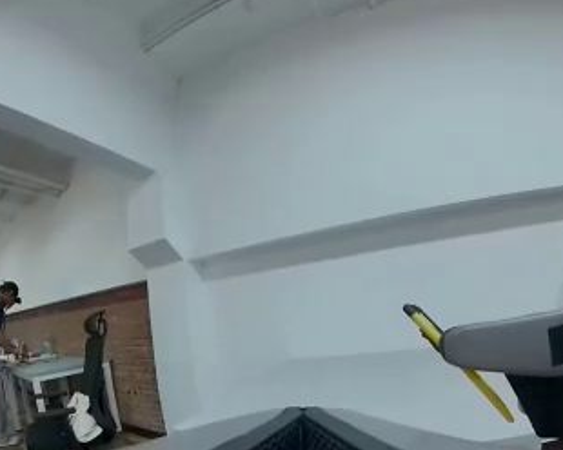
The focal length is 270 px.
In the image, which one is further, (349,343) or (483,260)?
(349,343)

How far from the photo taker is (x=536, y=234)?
1.10 m

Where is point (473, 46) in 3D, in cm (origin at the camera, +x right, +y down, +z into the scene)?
(108.1, -110.6, 130.9)

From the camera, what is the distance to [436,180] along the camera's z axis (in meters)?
1.26

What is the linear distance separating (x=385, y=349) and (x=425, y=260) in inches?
20.96

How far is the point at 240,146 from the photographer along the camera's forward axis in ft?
5.98

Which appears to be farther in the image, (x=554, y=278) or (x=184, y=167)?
(x=184, y=167)

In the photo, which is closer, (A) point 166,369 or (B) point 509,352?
(B) point 509,352

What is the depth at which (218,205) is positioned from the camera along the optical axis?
1.80m

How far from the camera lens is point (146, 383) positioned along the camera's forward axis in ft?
6.67

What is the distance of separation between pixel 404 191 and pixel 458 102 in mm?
599

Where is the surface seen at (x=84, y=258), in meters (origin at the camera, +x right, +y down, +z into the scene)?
(-2.044, 0.275, 2.523)

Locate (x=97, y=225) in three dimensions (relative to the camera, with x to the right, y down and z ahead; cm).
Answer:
(-184.3, -4.9, 251.5)

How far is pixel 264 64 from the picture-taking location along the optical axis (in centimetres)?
191.3

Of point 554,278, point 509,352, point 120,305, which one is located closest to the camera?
point 509,352

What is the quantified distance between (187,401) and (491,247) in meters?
2.08

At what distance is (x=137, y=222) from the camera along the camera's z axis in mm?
1867

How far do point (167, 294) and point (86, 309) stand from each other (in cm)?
157.8

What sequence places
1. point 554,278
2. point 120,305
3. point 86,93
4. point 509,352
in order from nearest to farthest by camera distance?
point 509,352
point 554,278
point 86,93
point 120,305

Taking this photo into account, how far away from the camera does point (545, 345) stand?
9.0 centimetres

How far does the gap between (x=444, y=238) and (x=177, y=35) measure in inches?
90.20

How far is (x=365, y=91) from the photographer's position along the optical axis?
152.9 cm

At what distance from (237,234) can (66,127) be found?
116.4cm
